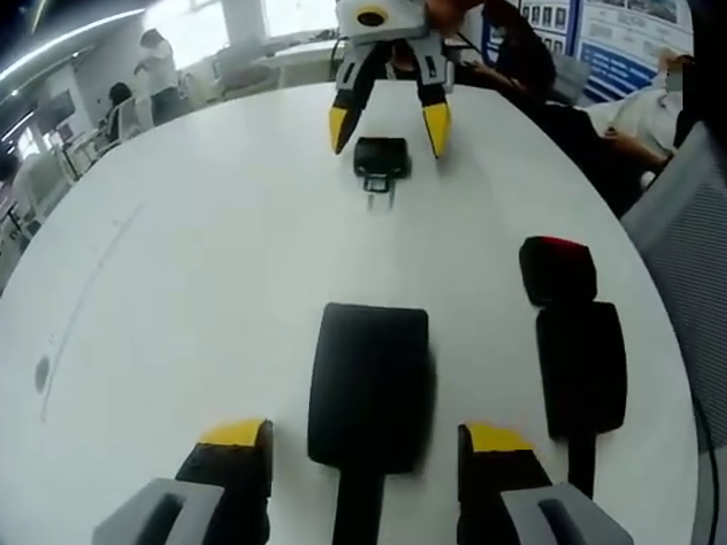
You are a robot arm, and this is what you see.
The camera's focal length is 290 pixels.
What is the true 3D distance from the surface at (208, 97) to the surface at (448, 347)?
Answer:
4.090 metres
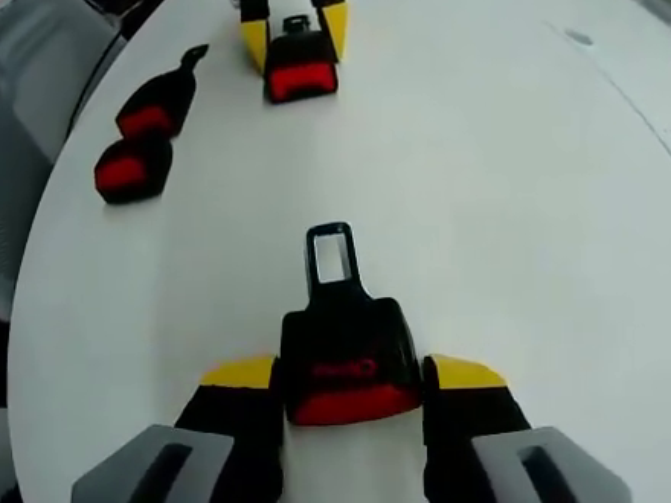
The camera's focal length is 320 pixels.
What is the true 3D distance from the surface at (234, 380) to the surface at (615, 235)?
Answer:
0.207 metres
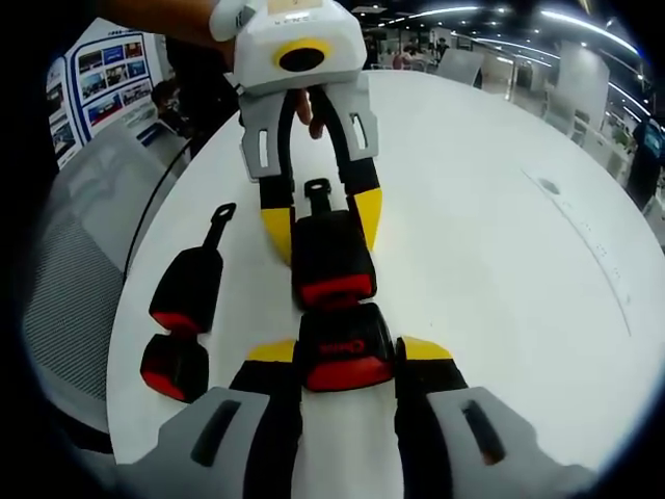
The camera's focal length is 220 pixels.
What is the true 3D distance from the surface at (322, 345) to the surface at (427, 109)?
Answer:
0.534 metres
